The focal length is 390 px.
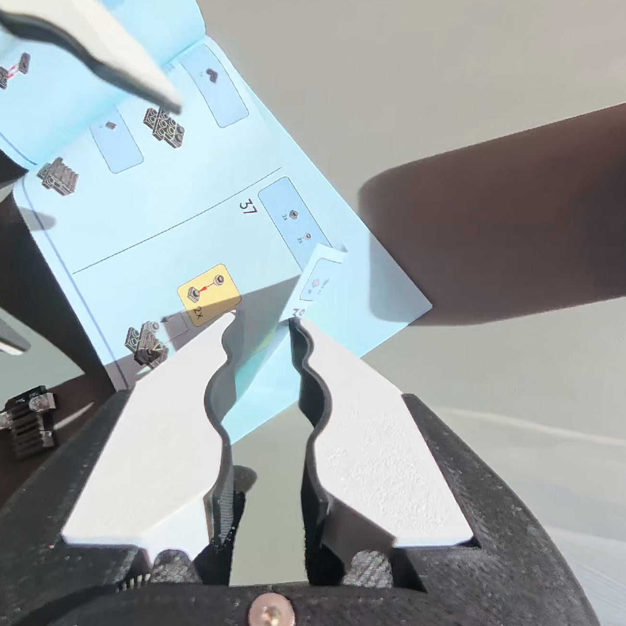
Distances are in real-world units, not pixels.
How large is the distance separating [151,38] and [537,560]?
0.259 metres

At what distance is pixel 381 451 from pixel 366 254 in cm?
11.4

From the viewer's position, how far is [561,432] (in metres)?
0.150

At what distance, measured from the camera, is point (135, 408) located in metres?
0.083

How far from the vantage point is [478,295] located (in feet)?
0.555

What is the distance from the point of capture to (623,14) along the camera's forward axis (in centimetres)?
19.8

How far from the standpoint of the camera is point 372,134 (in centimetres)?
19.7

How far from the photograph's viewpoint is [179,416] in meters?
0.082

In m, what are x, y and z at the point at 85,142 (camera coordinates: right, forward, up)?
(-0.122, 0.202, 0.089)

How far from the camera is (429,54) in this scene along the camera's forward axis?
0.206 m

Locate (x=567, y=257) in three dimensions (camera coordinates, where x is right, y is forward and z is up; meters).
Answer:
(0.100, 0.170, 0.021)

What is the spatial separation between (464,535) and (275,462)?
105mm

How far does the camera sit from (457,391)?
0.158 meters

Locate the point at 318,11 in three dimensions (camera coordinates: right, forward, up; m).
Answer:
(0.000, 0.223, 0.156)

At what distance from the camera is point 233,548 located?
0.148 m
